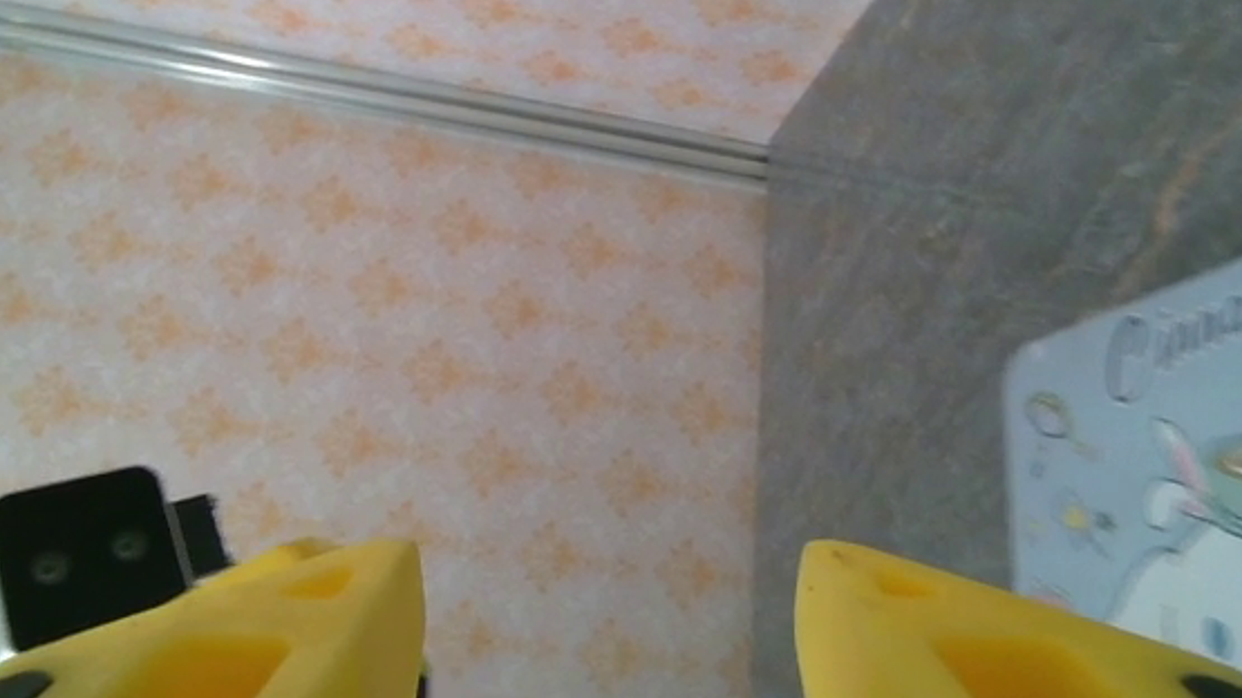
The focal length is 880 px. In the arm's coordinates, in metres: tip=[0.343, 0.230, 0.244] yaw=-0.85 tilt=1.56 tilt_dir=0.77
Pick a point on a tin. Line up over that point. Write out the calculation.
Tin: pixel (1196, 461)
Where the gripper would land: right of the image
Offset right in the image: about -0.035 m
Offset up in the image: about 0.091 m
Image right, in the arm's axes = (cos(yaw), sin(yaw)) = (cos(-0.85), sin(-0.85)) = (0.660, -0.751)
Image up, in the arm's axes = (-sin(yaw), cos(yaw)) = (0.751, 0.660)
Move = offset right * image right + offset up * image up = -0.035 * (0.660, -0.751) + 0.091 * (0.751, 0.660) = (0.045, 0.086) m
New position = tip + move = (0.343, 0.230) + (0.045, 0.086) = (0.388, 0.316) m
Distance to move = sqrt(0.045^2 + 0.086^2) = 0.097 m
Already lined up (within 0.02 m)? 0.097 >= 0.02, so no
